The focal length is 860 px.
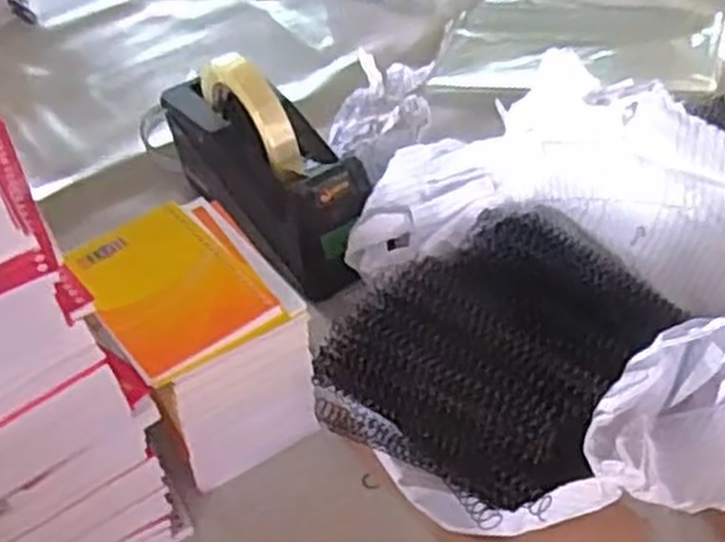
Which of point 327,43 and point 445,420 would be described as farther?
point 327,43

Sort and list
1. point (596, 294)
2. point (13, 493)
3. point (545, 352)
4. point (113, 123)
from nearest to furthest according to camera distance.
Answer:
point (13, 493)
point (545, 352)
point (596, 294)
point (113, 123)

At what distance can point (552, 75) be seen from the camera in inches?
20.82

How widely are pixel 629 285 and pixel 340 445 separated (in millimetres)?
206

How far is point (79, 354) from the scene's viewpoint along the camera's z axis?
1.330 ft

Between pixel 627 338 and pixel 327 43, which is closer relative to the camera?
pixel 627 338

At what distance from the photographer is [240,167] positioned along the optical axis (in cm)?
62.2

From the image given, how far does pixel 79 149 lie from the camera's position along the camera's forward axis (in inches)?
31.94

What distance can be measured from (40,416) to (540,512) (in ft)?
0.793

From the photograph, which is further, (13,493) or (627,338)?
(627,338)

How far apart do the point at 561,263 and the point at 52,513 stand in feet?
1.066

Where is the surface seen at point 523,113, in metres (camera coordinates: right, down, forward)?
(0.104, -0.101, 0.553)

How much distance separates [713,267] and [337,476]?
261 mm

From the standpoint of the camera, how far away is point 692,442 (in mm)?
451

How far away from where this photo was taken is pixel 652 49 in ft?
2.556

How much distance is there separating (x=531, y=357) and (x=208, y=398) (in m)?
0.179

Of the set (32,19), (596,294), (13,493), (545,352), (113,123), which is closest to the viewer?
(13,493)

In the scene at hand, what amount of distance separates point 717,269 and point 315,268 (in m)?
0.264

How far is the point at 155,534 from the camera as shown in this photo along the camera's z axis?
0.482 metres

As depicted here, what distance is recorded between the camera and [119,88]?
83.3 centimetres

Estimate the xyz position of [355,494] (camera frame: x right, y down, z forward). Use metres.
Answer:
(-0.004, 0.130, 0.496)

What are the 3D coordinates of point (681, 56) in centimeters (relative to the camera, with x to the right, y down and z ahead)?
(29.0, -19.5, 76.5)

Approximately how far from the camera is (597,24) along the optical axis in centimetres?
82.4
